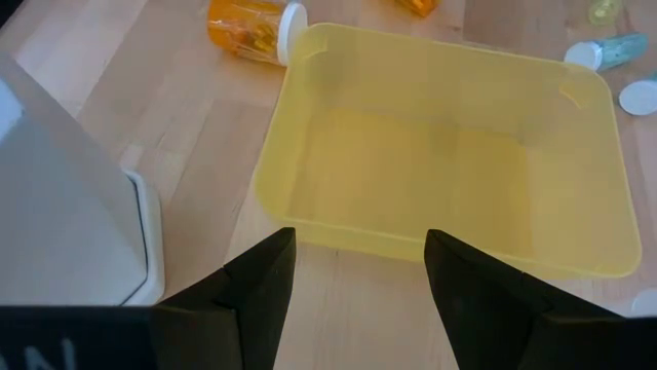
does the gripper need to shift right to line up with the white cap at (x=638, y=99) yes
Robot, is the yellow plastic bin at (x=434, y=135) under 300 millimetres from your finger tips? yes
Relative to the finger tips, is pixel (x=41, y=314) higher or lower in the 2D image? lower
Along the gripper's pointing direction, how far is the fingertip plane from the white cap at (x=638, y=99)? 6.8 inches
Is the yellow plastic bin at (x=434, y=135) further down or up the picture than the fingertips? up
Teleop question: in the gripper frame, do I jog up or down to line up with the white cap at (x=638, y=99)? up
